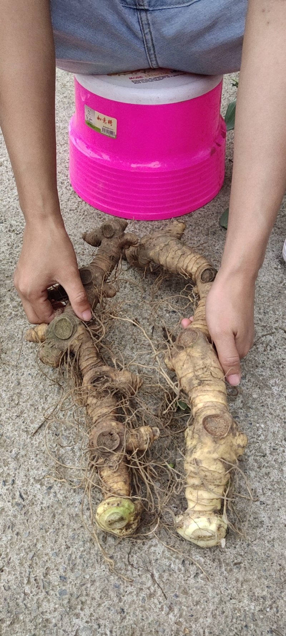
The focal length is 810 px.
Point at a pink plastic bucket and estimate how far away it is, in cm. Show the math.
Pixel: (147, 142)
Endpoints: (70, 151), (224, 133)
Apparent span = √((224 - 70)² + (151 - 133)²) = 155 px
Physical span ≈ 26.0 cm
Distance = focal length × physical span / apparent span = 810 × 26.0 / 155 = 135.9 cm
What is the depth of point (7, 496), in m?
1.073
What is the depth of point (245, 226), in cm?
101.4
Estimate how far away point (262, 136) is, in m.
0.994
